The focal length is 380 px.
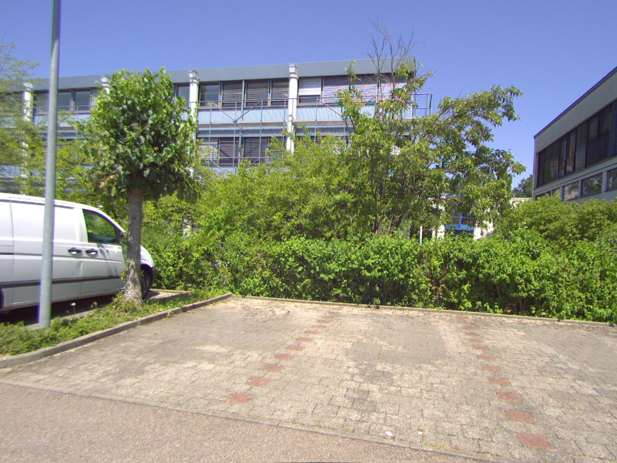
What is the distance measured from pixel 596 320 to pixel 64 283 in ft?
30.2

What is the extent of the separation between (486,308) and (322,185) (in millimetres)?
4722

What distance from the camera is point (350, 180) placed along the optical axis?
965 centimetres

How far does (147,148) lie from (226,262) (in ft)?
12.6

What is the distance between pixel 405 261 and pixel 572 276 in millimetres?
3173

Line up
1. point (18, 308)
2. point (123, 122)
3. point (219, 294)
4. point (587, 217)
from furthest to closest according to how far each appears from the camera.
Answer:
1. point (587, 217)
2. point (219, 294)
3. point (18, 308)
4. point (123, 122)

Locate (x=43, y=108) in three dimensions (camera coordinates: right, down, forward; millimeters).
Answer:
(-3196, -1429, 4706)

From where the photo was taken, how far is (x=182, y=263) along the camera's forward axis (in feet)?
30.3

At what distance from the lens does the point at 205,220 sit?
1080 centimetres

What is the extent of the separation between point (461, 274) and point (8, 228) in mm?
7551

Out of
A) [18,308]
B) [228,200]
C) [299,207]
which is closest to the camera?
[18,308]

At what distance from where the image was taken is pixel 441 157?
35.1 feet

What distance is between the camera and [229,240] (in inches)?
370

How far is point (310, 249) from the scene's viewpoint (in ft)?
27.8

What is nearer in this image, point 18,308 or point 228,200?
point 18,308

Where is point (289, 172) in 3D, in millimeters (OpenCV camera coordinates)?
(-494, -1464, 9891)

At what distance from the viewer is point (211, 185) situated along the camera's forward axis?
11100mm

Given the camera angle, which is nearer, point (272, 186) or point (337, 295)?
point (337, 295)

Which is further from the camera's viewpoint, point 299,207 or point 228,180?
point 228,180

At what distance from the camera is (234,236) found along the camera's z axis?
31.4 ft

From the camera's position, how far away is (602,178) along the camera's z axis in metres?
18.1

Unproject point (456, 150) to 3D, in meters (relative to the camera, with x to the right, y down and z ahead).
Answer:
(4.21, -2.20, 10.69)

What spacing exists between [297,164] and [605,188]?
1632cm
